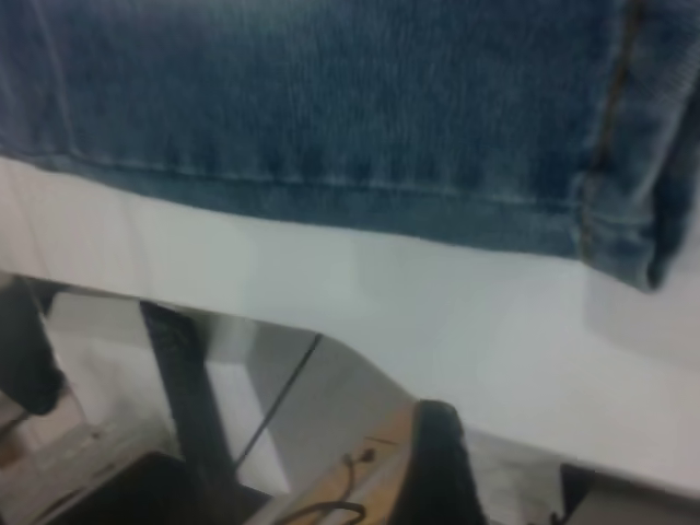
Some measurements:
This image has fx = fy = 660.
How far is the spot at pixel column 634, row 331 to the spot at pixel column 680, row 184 (inches)? Leave out the unit.
Answer:
1.6
How far is the spot at pixel column 182, row 154 to the spot at pixel column 560, row 47 (inches)? Leave out the unit.
Answer:
5.8
How far is the spot at pixel column 526, row 444 to the spot at pixel column 558, row 335 (inches)? Leave out the unit.
Answer:
1.6
Compare the depth of the spot at pixel column 372, row 195 and the spot at pixel column 182, row 154. Which is farther?
Answer:
spot at pixel column 182, row 154
Depth ordering question: the spot at pixel column 680, row 184 in front of the spot at pixel column 634, row 331 relative to the camera?
Answer:
Yes
